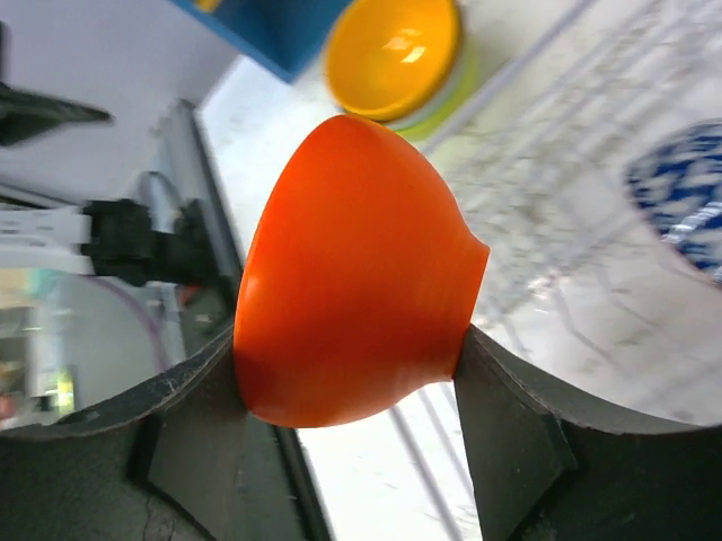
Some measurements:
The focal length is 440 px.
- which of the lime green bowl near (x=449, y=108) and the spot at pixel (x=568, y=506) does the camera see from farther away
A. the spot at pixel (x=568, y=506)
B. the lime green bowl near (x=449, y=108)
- B.
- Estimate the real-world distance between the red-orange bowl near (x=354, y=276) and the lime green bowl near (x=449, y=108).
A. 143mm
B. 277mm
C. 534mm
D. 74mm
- B.
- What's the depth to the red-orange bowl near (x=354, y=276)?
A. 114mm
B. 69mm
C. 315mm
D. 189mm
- A.
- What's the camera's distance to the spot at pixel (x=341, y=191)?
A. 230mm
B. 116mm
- B.
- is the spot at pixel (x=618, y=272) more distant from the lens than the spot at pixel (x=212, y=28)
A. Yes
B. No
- B.
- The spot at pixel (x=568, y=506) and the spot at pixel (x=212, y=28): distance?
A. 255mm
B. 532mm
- B.
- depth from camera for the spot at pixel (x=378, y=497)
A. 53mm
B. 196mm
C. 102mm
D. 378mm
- D.
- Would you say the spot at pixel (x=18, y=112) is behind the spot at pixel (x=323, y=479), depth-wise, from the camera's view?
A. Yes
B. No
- B.
